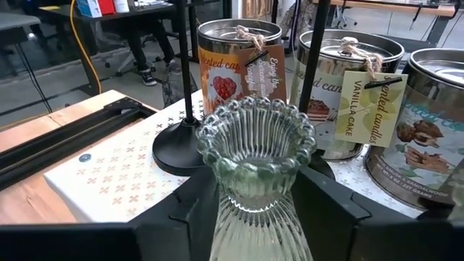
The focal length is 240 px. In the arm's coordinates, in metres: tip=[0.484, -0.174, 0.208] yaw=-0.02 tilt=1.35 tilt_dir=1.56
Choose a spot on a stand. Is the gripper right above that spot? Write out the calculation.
Stand: at (177, 158)
Going straight down, the gripper lands at: (259, 170)
Error right in the image ≈ -0.060 m
Error up in the image ≈ 0.064 m
Image right, in the arm's axes = (cos(yaw), sin(yaw)) = (cos(-0.02), sin(-0.02)) = (1.000, -0.020)
Image up, in the arm's axes = (-sin(yaw), cos(yaw)) = (0.020, 1.000)
Move = error right × image right + error up × image up = -0.060 × (1.000, -0.020) + 0.064 × (0.020, 1.000) = (-0.059, 0.065) m
Goal = tip + move = (0.484, -0.174) + (-0.059, 0.065) = (0.425, -0.109) m
Length of the move = √((-0.059)² + 0.065²) = 0.088 m
Lined up (within 0.02 m)? 0.088 ≥ 0.02, so no
